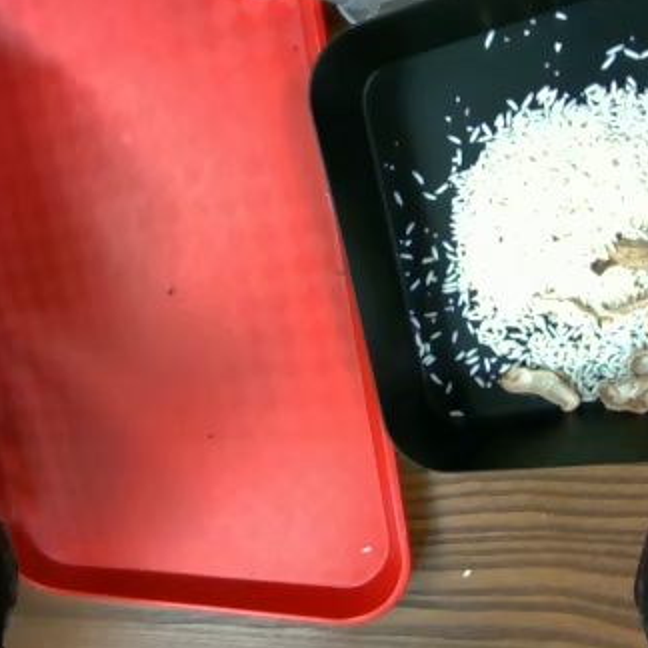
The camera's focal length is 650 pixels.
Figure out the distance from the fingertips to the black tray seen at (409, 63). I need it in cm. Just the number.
23.7
